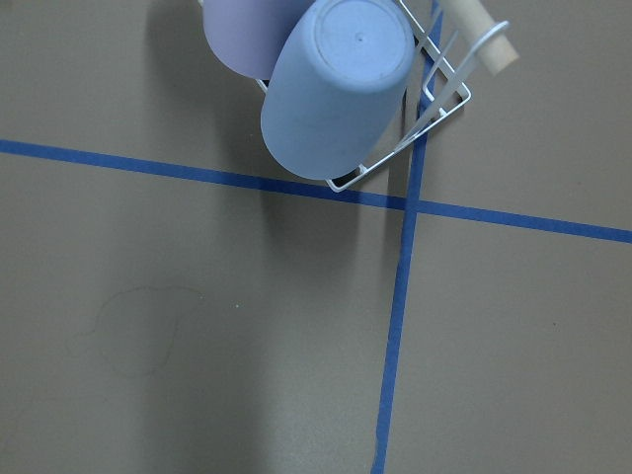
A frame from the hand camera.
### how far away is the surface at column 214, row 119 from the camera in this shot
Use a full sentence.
The camera sees the surface at column 214, row 119 at a depth of 35.9 centimetres.

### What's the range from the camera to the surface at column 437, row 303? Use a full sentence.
From the viewpoint of this photo, the surface at column 437, row 303 is 35.7 centimetres away.

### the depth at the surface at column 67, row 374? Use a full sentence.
The image puts the surface at column 67, row 374 at a depth of 34.4 centimetres.

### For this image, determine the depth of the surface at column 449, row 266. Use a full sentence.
Looking through the camera, the surface at column 449, row 266 is about 35.9 centimetres away.

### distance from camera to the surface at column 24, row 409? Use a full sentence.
The surface at column 24, row 409 appears at a camera distance of 34.1 centimetres.

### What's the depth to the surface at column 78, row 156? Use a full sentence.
The z-distance from the camera to the surface at column 78, row 156 is 35.3 centimetres.

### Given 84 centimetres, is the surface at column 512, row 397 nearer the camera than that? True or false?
true

